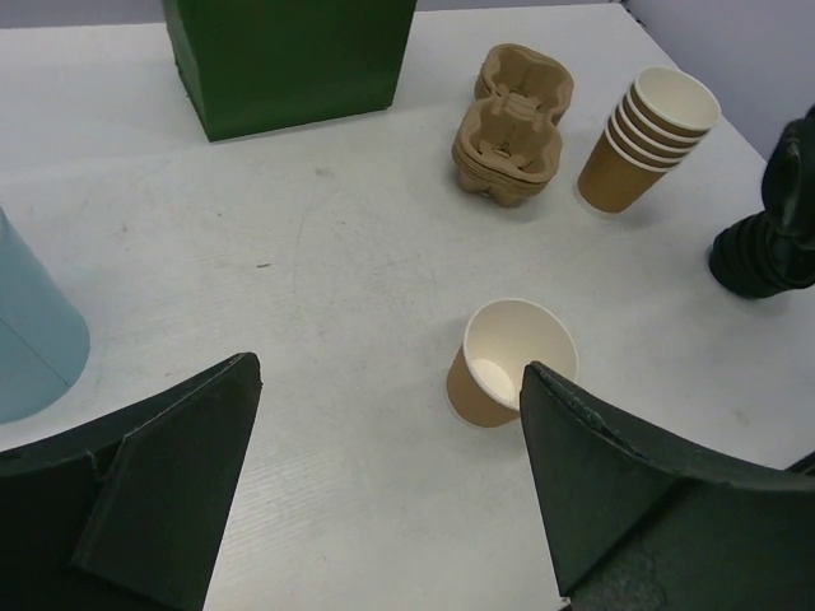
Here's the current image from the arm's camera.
If this image were spun half a turn, would the gripper appear left of the kraft cup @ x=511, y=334?
No

Would moving the gripper left in the camera's view bring it closer to the kraft cup?
No

